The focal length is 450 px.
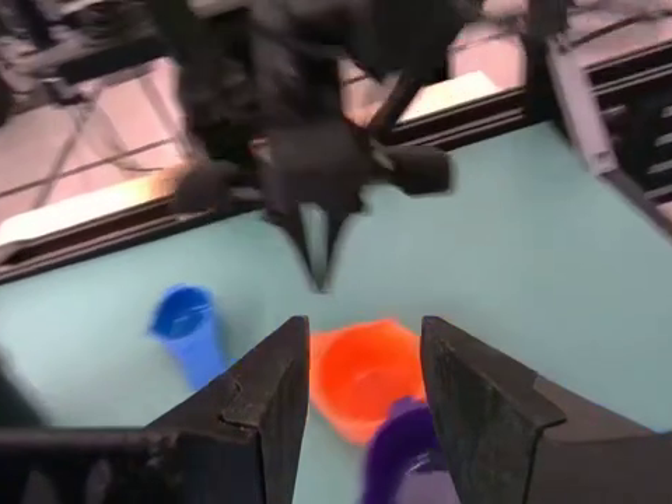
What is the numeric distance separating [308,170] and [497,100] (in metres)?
0.427

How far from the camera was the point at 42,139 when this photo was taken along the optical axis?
3.339 m

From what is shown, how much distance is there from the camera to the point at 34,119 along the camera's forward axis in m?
3.664

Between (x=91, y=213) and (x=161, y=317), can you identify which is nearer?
(x=161, y=317)

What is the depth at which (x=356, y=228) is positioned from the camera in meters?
0.479

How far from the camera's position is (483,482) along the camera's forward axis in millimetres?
74

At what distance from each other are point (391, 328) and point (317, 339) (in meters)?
0.085

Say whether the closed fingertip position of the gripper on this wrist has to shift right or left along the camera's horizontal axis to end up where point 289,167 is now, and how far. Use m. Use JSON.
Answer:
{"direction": "left", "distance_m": 0.031}

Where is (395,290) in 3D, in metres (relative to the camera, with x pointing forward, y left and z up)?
(0.410, -0.053, -0.035)

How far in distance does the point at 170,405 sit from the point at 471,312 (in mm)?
264

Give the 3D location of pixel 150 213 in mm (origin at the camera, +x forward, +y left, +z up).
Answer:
(581, 241, 50)

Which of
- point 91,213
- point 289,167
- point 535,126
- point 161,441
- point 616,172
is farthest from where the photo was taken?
point 91,213

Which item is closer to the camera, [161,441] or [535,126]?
[161,441]

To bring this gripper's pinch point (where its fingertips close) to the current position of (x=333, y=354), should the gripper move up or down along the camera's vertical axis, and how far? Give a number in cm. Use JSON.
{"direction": "down", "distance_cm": 5.4}

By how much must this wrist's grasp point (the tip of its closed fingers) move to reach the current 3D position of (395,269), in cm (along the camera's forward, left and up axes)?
(31.9, -4.8, 0.4)

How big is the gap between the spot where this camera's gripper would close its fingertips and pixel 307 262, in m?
0.216

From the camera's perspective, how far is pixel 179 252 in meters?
0.519

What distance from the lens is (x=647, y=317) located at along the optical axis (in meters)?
0.338

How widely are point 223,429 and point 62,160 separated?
353.1 centimetres

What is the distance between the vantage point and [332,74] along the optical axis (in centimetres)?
26.3

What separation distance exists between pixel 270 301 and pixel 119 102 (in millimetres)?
3565

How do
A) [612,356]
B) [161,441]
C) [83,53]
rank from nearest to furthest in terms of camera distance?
[161,441], [612,356], [83,53]

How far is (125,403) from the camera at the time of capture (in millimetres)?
390

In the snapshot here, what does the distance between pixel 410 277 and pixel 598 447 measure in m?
0.370

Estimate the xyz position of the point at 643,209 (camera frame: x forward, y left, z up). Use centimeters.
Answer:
(41.3, -27.7, 3.8)

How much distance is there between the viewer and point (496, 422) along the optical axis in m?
0.069
